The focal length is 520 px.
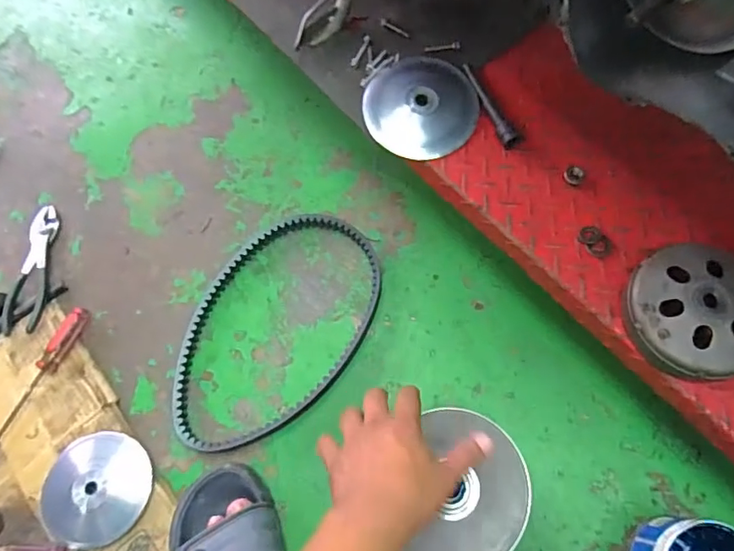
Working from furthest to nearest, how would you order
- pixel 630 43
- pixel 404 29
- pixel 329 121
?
pixel 329 121 > pixel 404 29 > pixel 630 43

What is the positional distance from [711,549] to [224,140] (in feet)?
2.668

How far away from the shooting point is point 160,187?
778mm

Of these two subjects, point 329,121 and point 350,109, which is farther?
point 329,121

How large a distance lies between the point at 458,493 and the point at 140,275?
1.644ft

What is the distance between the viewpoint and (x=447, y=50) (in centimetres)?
63.1

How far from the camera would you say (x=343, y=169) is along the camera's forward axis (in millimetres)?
769

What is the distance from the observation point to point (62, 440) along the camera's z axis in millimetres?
644

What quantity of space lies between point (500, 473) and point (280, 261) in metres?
0.396

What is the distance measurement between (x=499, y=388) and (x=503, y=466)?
0.120m

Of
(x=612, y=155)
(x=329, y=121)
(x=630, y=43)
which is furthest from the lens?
(x=329, y=121)

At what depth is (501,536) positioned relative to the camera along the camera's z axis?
491 millimetres

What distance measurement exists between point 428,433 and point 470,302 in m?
0.195

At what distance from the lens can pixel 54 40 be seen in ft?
2.946

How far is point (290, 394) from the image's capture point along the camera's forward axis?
2.139 feet

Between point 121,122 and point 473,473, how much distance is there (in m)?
0.730

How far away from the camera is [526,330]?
25.16 inches

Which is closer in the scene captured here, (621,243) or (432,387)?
(621,243)

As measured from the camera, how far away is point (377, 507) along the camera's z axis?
359mm

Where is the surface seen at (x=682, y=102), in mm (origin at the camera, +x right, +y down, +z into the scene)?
(271, -148, 423)

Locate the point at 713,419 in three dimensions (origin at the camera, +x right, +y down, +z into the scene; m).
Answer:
(0.319, 0.133, 0.451)

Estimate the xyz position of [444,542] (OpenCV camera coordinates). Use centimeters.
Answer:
(7.7, 26.3, 50.4)

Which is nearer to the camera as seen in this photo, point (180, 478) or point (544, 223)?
point (544, 223)
